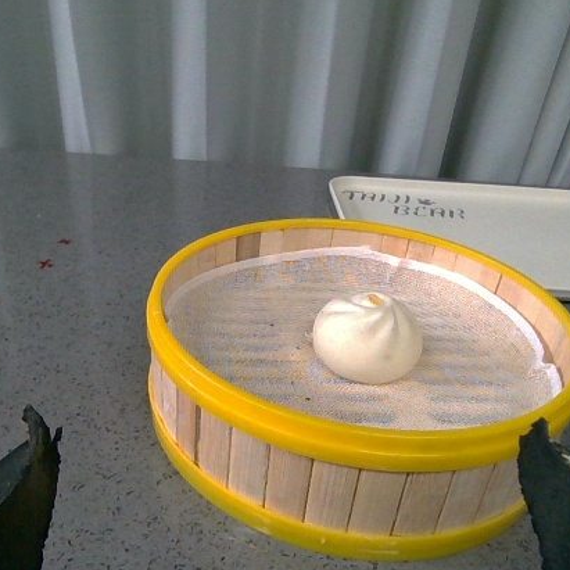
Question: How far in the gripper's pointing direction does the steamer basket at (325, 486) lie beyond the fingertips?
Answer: 78 mm.

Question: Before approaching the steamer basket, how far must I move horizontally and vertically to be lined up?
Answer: Right: 26 mm, down: 88 mm.

